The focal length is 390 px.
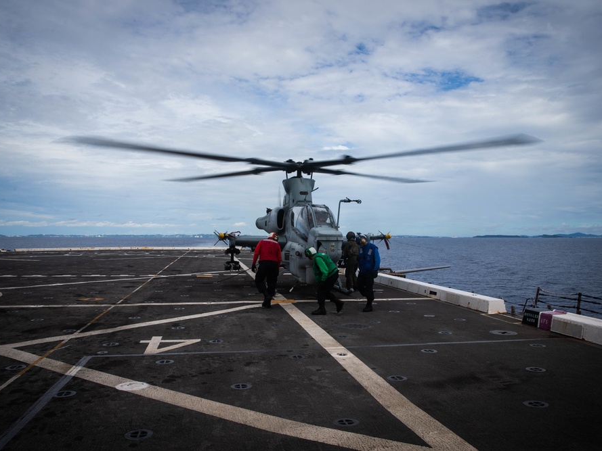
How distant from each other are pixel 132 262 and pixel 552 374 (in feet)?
92.0

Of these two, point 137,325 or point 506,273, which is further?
point 506,273

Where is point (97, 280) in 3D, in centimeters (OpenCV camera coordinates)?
(-904, 245, 1756)

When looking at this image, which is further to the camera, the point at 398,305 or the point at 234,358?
the point at 398,305

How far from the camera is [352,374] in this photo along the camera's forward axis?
599 cm

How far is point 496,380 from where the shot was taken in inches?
225

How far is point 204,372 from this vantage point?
6063mm

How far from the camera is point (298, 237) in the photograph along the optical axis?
1373 cm

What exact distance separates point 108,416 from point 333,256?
879 cm

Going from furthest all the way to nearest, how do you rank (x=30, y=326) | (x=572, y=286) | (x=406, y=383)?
(x=572, y=286), (x=30, y=326), (x=406, y=383)

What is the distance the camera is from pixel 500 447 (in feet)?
12.8

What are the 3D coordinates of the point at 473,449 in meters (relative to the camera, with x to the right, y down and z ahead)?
(1.70, 2.22, 3.85)

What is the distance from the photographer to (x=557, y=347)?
742 cm

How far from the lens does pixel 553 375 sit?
19.3 ft

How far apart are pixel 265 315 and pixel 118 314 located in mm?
3800

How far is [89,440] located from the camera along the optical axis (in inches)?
158

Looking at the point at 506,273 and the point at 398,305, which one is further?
the point at 506,273

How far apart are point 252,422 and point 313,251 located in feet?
23.4

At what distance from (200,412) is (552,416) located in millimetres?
4154

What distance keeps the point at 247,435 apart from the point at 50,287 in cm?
1402

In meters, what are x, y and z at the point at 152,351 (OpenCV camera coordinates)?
(-2.67, 2.27, 7.09)

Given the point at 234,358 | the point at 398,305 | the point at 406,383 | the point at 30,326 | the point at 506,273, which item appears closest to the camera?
the point at 406,383

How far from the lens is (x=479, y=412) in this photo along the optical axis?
468cm
